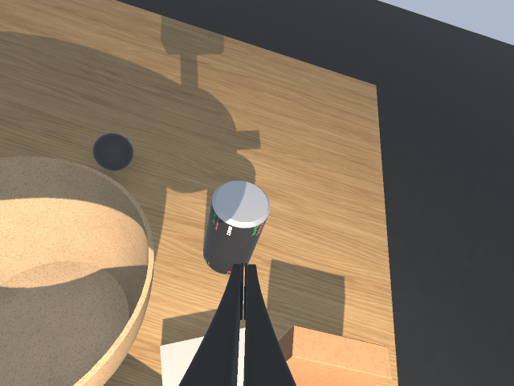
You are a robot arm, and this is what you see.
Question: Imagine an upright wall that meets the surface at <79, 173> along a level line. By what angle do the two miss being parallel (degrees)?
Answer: 3

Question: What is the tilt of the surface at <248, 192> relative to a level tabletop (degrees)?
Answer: 0

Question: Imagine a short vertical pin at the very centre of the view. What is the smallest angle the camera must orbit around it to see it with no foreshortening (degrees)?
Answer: 48

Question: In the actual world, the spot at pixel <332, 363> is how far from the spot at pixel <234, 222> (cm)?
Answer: 16

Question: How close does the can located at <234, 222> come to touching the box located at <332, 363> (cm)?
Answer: 10

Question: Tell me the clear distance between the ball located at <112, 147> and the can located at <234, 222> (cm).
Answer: 17

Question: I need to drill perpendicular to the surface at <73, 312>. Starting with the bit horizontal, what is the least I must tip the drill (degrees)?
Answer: 90

